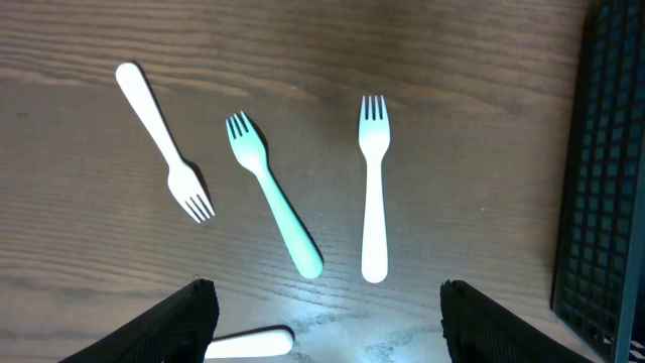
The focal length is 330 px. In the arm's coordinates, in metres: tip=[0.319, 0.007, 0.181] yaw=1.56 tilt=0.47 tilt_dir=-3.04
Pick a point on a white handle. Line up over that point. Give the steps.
White handle: at (131, 80)
Going straight down, the gripper lands at: (336, 224)
Offset right in the image: about -0.187 m
Offset up in the image: about 0.126 m
Image right, in the arm's axes = (cos(yaw), sin(yaw)) = (cos(1.56), sin(1.56)) = (0.011, 1.000)
Image up, in the arm's axes = (-sin(yaw), cos(yaw)) = (-1.000, 0.011)
Move = offset right * image right + offset up * image up = -0.187 * (0.011, 1.000) + 0.126 * (-1.000, 0.011) = (-0.128, -0.186) m
Goal = tip + move = (0.319, 0.007) + (-0.128, -0.186) = (0.191, -0.179) m
Length of the move = sqrt((-0.128)^2 + (-0.186)^2) = 0.226 m
Lined up already (within 0.02 m)? 0.226 >= 0.02, so no
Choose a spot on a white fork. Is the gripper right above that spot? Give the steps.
White fork: at (184, 186)
Going straight down, the gripper lands at: (336, 224)
Offset right in the image: about -0.133 m
Offset up in the image: about 0.032 m
Image right, in the arm's axes = (cos(yaw), sin(yaw)) = (cos(1.56), sin(1.56)) = (0.011, 1.000)
Image up, in the arm's axes = (-sin(yaw), cos(yaw)) = (-1.000, 0.011)
Move = offset right * image right + offset up * image up = -0.133 * (0.011, 1.000) + 0.032 * (-1.000, 0.011) = (-0.033, -0.133) m
Goal = tip + move = (0.319, 0.007) + (-0.033, -0.133) = (0.286, -0.126) m
Length of the move = sqrt((-0.033)^2 + (-0.133)^2) = 0.137 m
Lined up (within 0.02 m)? 0.137 >= 0.02, so no
